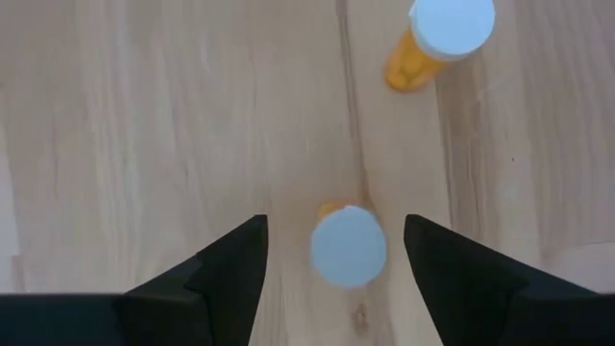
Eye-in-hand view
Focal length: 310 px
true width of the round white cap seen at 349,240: 2.5 centimeters
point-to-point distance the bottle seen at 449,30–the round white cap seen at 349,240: 7.8 centimeters
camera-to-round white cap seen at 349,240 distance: 10.5 centimeters
